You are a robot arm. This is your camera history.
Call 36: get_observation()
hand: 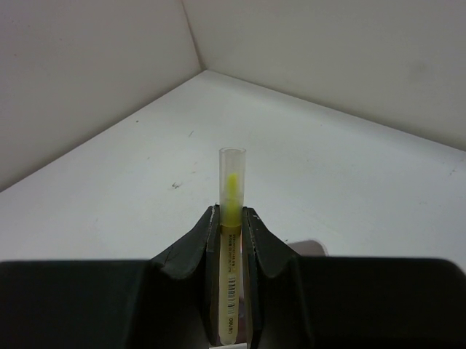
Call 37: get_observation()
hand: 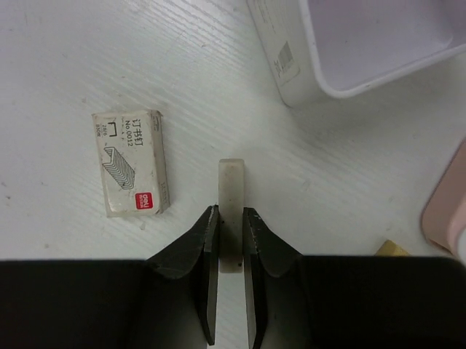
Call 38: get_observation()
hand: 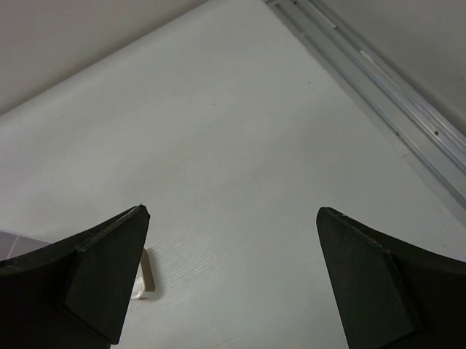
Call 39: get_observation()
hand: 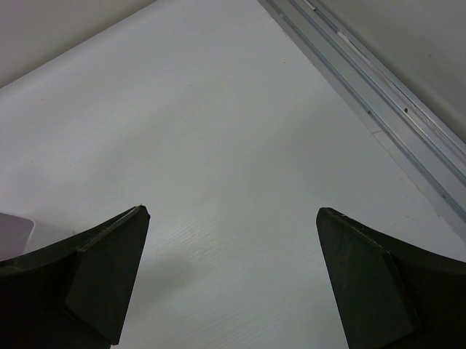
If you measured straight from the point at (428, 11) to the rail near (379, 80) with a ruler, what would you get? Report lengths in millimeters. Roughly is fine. 96 millimetres
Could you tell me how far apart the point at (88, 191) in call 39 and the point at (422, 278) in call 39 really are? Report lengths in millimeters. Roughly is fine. 449 millimetres
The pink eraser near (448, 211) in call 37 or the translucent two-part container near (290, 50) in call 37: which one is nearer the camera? The translucent two-part container
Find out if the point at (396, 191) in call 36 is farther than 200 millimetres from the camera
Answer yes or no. Yes
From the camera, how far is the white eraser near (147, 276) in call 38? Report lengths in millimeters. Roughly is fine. 358 millimetres
